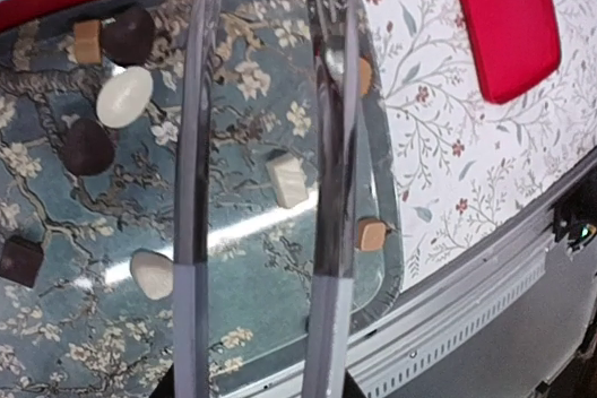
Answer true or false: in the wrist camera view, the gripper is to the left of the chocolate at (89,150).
false
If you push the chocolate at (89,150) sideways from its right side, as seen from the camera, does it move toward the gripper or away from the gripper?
away from the gripper
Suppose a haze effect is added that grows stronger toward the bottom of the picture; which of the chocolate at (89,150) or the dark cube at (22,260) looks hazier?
the dark cube
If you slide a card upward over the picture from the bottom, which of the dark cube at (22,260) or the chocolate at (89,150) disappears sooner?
the dark cube
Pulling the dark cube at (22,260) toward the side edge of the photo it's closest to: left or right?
left
